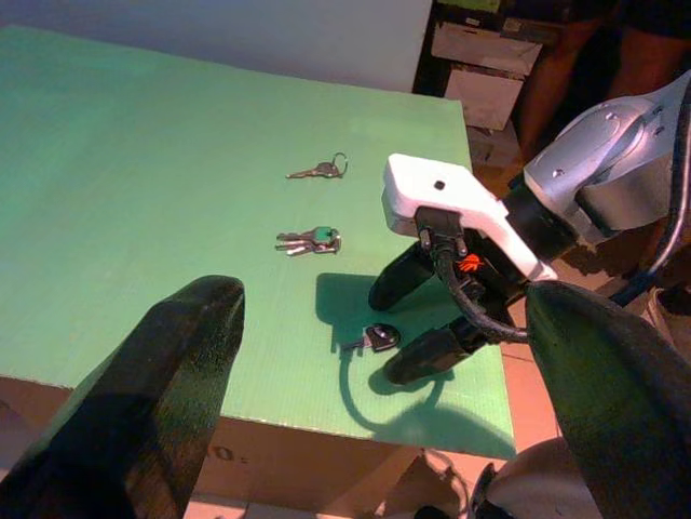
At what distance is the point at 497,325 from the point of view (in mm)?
164

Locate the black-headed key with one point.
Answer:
(371, 338)

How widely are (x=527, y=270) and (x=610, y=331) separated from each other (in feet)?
0.520

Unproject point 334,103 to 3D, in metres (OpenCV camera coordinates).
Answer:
(-0.022, -0.202, 0.534)

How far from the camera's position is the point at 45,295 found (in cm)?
29.3

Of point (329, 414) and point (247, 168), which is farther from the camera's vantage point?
point (247, 168)

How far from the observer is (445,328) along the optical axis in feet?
0.828

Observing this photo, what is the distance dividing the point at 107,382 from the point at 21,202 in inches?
14.81

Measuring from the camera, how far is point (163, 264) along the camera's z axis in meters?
0.328

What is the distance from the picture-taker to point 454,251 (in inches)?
7.54

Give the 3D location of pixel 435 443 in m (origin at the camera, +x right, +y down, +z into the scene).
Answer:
(0.052, 0.110, 0.272)

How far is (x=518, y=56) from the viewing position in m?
0.935

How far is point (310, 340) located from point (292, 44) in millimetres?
432

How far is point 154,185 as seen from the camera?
385mm

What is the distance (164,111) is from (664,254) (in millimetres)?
472

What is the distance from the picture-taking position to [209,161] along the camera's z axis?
0.420m

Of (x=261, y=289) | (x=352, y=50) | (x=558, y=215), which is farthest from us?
(x=352, y=50)

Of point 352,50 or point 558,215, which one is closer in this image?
point 558,215
